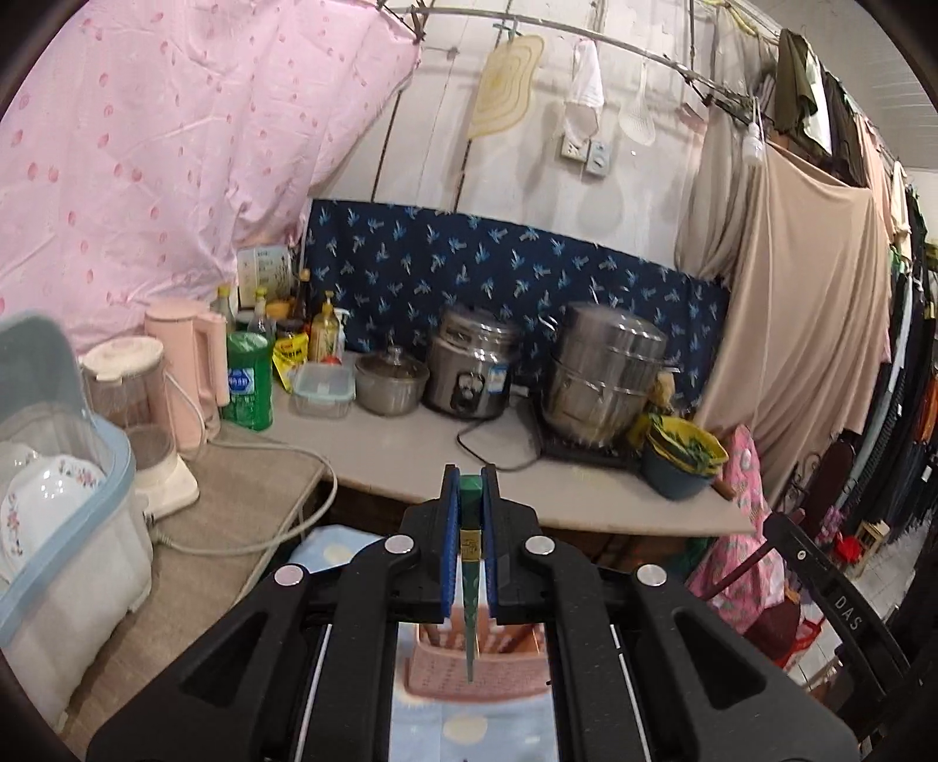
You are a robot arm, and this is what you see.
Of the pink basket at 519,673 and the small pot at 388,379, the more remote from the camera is the small pot.
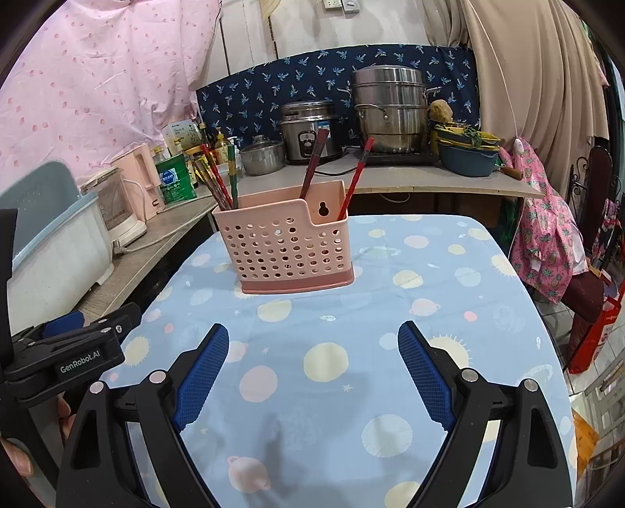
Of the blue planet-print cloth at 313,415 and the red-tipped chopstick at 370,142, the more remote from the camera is the red-tipped chopstick.
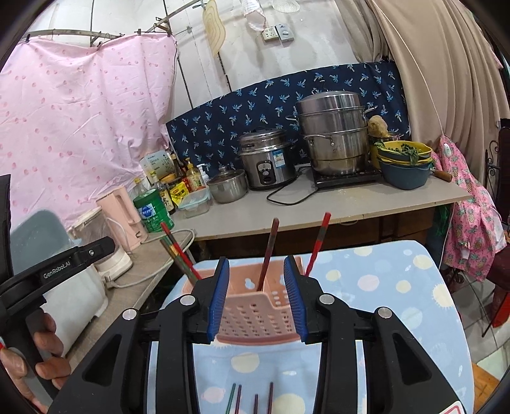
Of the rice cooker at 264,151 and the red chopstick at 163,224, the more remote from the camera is the rice cooker.
